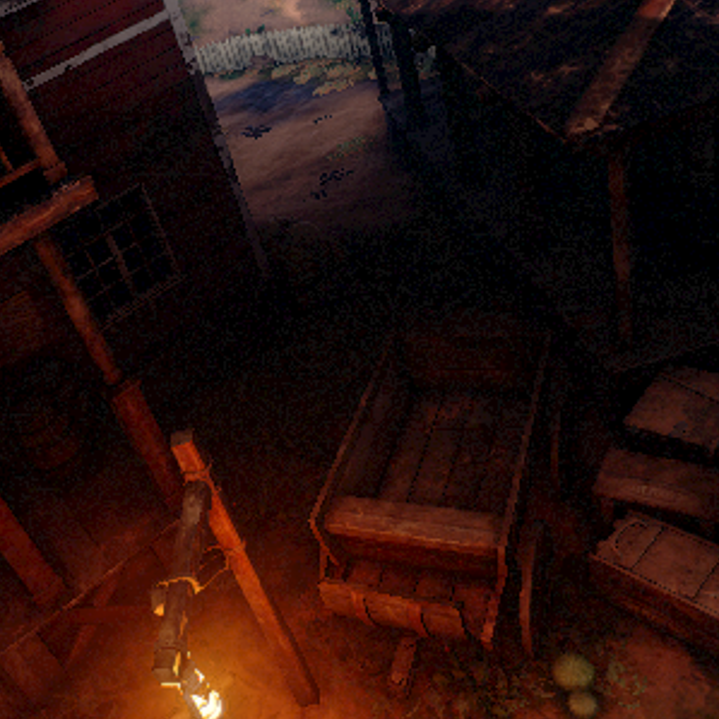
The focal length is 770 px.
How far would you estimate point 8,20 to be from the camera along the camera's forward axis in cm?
781

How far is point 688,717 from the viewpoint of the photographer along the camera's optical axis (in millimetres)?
6710

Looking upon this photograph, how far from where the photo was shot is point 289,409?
1062 cm

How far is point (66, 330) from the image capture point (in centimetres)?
950

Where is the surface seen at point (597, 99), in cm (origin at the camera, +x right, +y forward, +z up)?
(183, 672, 211)

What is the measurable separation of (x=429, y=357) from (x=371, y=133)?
33.4 ft

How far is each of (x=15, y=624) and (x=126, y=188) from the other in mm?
5343

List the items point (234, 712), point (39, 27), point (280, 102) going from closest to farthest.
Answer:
point (234, 712) → point (39, 27) → point (280, 102)

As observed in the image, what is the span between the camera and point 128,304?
10017 millimetres

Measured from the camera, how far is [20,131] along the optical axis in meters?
5.49

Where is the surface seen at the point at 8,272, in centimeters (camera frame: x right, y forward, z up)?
(-430, 873, 106)

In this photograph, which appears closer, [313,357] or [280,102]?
[313,357]

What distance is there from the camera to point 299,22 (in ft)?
84.9

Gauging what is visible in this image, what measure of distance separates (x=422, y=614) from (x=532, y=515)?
8.78 ft

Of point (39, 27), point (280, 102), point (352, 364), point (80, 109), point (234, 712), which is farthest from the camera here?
point (280, 102)

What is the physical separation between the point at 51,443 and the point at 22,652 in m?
2.29

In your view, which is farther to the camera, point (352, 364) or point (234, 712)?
point (352, 364)

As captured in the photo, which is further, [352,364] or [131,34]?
[352,364]

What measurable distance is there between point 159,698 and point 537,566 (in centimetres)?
386

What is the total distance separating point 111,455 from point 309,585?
286cm

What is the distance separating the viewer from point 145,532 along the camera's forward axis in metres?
7.95

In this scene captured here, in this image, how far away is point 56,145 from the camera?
28.3 feet

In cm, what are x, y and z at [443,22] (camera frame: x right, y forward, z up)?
(92, 967, 410)
